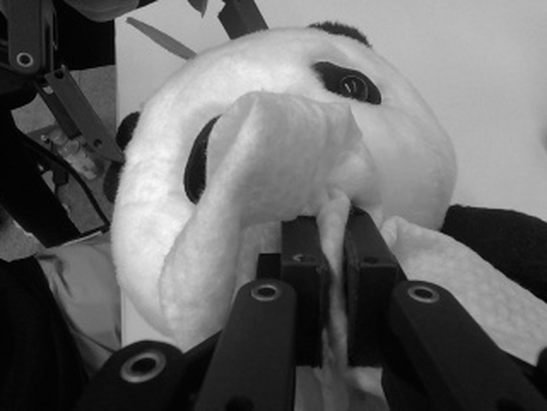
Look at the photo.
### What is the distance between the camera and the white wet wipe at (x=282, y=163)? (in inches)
3.3 inches.

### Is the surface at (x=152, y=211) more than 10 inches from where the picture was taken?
No.

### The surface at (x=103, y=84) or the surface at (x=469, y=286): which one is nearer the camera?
The surface at (x=469, y=286).

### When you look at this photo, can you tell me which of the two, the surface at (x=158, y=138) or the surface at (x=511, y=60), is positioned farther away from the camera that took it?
The surface at (x=511, y=60).

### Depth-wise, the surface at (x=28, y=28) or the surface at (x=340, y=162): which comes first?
The surface at (x=340, y=162).

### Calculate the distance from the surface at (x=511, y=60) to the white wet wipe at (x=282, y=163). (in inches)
12.7 inches.

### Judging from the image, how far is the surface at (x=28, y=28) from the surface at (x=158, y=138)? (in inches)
2.2 inches.

